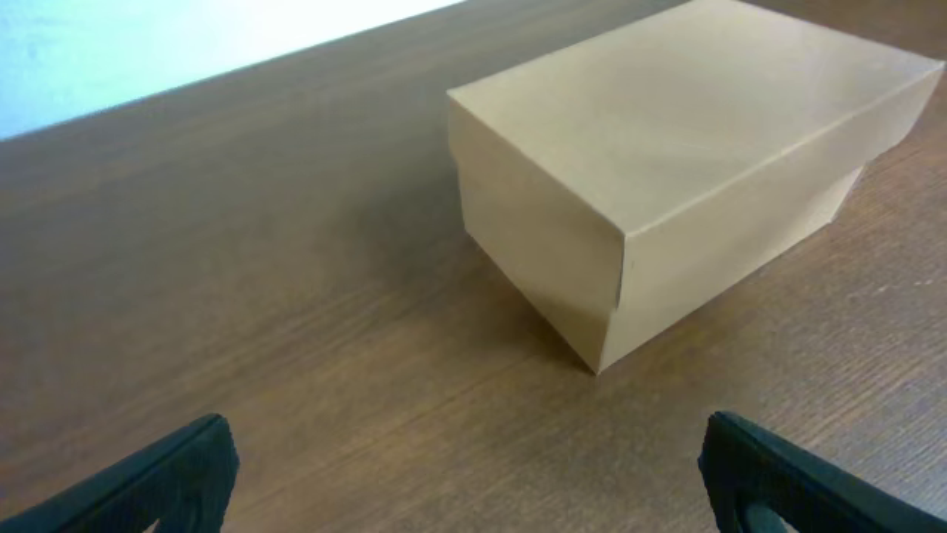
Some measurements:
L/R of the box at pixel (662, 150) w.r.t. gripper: right
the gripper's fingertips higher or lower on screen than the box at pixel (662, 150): lower
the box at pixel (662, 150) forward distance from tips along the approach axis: 13 centimeters
